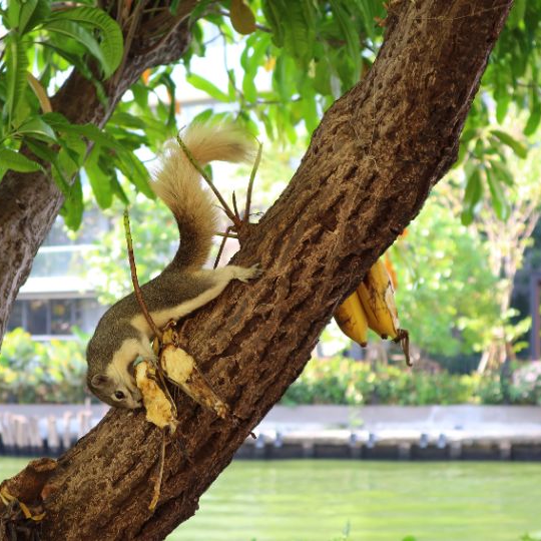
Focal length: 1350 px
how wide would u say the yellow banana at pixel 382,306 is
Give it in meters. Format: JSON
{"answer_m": 0.03}
